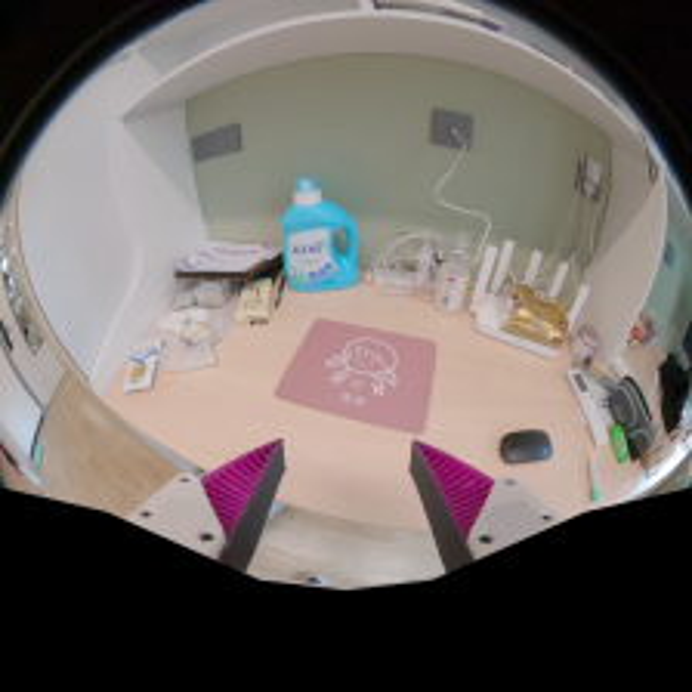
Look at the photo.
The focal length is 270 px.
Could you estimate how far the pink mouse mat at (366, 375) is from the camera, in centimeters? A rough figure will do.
48 cm from the camera.
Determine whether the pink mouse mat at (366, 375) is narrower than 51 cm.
yes
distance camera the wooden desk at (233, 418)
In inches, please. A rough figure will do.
Depth: 17 in.
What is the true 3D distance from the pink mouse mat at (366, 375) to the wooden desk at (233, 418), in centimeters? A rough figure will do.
About 25 cm, straight-line.
